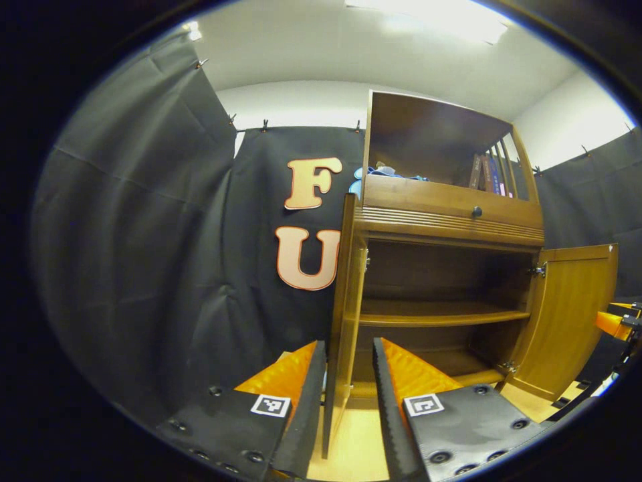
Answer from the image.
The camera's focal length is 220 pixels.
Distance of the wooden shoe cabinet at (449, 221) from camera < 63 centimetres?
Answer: Yes.
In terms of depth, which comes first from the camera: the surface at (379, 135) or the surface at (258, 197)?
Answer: The surface at (379, 135).
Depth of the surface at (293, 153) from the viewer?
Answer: 108.2 centimetres.
